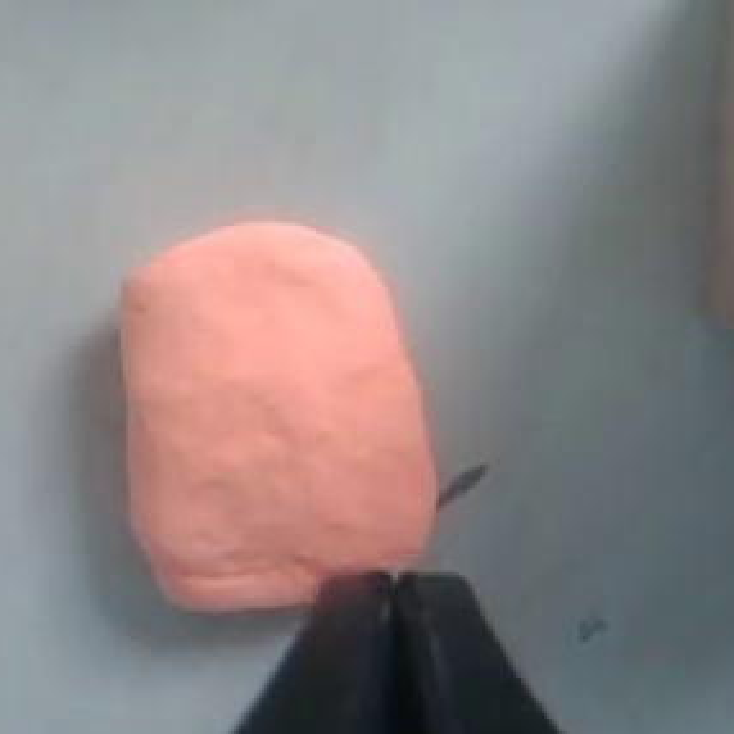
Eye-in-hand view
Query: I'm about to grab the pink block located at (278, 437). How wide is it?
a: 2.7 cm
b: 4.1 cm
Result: b: 4.1 cm
